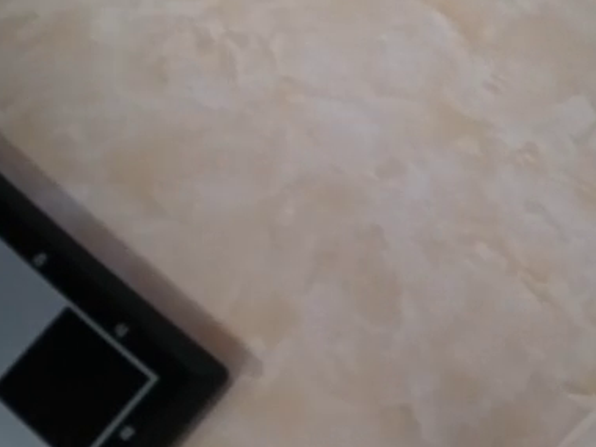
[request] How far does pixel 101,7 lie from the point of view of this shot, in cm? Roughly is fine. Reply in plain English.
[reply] Pixel 101,7 sits 28 centimeters from the camera.
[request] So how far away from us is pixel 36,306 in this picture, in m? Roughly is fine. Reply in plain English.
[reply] The camera is separated from pixel 36,306 by 0.22 meters.
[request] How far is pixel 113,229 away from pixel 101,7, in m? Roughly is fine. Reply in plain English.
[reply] Pixel 101,7 lies at a distance from pixel 113,229 of about 0.09 meters.
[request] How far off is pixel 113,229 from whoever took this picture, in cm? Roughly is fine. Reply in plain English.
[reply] The z-distance from the camera to pixel 113,229 is 25 centimeters.
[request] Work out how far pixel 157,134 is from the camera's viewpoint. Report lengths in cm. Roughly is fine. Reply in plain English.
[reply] The z-distance from the camera to pixel 157,134 is 26 centimeters.
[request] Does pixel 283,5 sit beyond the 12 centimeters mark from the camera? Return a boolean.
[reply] true
